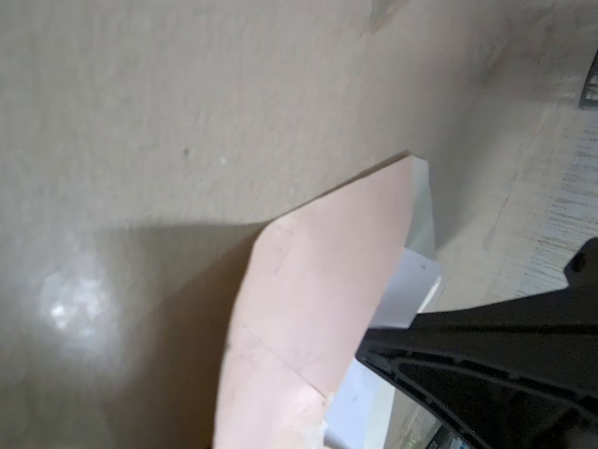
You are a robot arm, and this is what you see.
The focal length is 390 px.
Prompt: I'd like the distance from the camera to the surface at 102,447.
1: 6.9 cm
2: 3.5 cm
3: 1.8 cm
Response: 1

Prompt: I need to know which is nearer the camera, the surface at 370,439 or the surface at 83,417.
1: the surface at 370,439
2: the surface at 83,417
Response: 2

Prompt: Please determine how far apart the surface at 379,313 and the surface at 83,417 are.
1: 11.2 cm
2: 16.0 cm
Response: 1

Prompt: Which has the lower depth value, the surface at 107,408 or the surface at 388,191?
1: the surface at 388,191
2: the surface at 107,408
Response: 2

Prompt: What's the distance from my viewpoint to the surface at 388,323?
1: 28.8 cm
2: 15.1 cm
Response: 2

